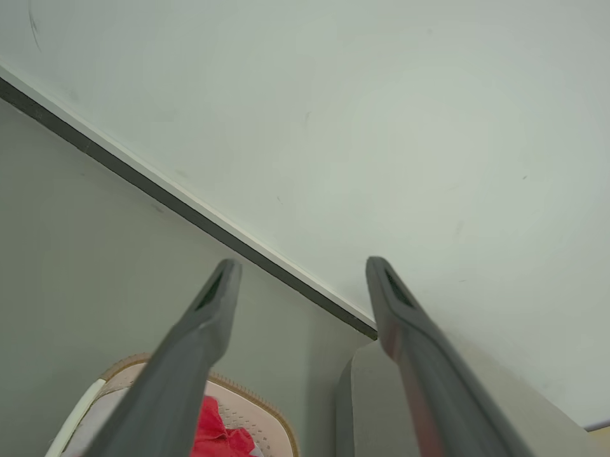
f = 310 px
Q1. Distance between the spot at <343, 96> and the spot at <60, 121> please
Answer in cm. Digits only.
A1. 57.8

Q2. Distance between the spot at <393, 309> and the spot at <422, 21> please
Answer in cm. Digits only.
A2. 57.8

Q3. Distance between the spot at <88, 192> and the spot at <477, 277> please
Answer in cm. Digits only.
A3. 94.6

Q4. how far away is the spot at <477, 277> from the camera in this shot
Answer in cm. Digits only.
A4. 82.4

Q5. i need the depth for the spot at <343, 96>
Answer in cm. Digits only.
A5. 58.1

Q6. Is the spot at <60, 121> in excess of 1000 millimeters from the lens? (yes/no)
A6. no

